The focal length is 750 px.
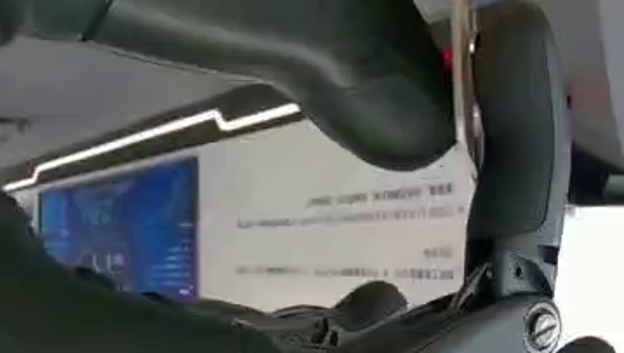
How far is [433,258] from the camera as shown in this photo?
3.71m

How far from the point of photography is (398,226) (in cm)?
395.3

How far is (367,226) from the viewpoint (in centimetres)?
418.7

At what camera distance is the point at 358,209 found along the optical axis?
13.984 ft

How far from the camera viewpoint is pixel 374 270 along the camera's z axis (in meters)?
4.10

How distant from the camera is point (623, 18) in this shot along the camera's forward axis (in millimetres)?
1160

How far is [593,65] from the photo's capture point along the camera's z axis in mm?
1137

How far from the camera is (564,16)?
3.895 feet
